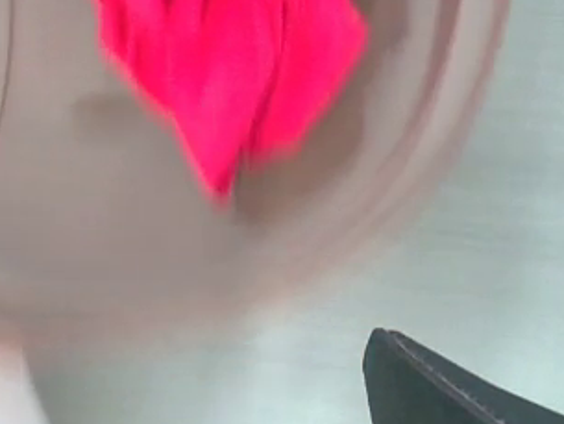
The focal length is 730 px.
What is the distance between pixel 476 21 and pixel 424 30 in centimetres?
6.7

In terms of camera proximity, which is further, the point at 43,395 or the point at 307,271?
the point at 43,395

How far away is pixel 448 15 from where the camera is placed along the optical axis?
34.2 centimetres

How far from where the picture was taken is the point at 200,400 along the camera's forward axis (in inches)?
16.37

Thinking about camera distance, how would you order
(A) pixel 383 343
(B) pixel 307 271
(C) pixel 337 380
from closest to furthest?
(A) pixel 383 343
(B) pixel 307 271
(C) pixel 337 380

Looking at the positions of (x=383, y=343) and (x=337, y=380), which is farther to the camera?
(x=337, y=380)

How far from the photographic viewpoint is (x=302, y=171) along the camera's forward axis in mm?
415

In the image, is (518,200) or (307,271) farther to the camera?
(518,200)

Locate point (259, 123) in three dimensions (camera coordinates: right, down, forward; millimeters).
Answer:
(-12, -45, 376)

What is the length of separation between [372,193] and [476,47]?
7.3 cm

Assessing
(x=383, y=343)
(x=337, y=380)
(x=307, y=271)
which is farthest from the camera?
(x=337, y=380)

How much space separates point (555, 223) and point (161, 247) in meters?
0.216

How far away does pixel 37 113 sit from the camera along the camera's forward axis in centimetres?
44.6

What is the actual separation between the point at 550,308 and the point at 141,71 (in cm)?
24.9

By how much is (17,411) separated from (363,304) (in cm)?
20.8

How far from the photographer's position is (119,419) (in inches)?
16.45

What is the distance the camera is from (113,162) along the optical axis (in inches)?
17.22

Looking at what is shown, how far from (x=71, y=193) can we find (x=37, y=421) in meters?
0.140

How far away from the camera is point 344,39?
1.232 feet

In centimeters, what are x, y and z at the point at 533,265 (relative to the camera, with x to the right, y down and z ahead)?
(13.3, 2.9, 41.0)

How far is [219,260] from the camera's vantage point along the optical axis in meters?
0.420

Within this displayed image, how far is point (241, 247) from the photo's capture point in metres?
0.420

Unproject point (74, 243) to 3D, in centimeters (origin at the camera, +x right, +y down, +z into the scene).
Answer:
(-12.7, 1.9, 43.0)
